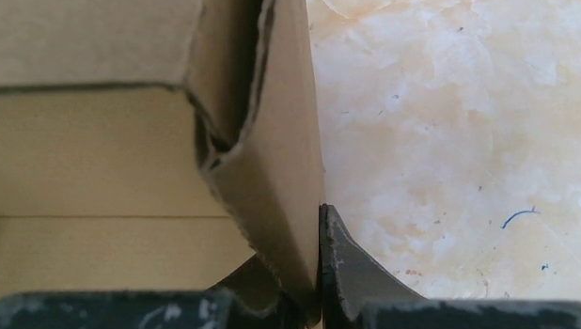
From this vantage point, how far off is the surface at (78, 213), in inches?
9.1 in
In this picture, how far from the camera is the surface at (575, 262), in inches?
7.5 in
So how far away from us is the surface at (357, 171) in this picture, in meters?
0.217 m
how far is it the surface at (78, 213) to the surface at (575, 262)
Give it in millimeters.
261 mm
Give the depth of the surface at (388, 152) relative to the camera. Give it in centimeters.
21.6 cm
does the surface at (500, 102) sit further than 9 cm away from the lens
Yes
